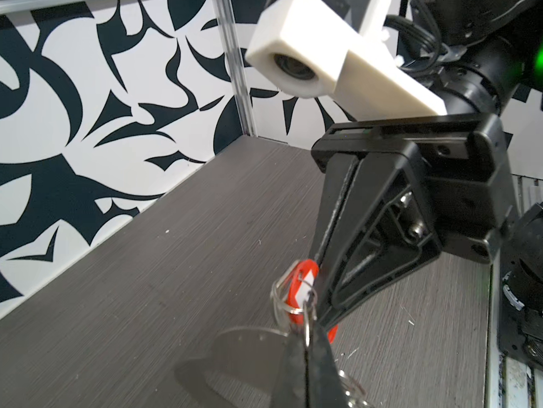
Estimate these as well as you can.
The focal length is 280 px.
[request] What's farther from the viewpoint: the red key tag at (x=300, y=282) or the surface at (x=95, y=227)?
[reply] the surface at (x=95, y=227)
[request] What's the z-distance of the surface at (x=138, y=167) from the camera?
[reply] 712 mm
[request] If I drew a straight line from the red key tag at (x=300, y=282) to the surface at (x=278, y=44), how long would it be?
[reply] 87 mm
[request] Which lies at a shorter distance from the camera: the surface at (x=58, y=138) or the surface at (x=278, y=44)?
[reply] the surface at (x=278, y=44)
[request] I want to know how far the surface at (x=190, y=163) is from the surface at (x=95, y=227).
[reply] 272 mm
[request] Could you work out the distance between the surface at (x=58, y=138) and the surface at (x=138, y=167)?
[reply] 165 mm
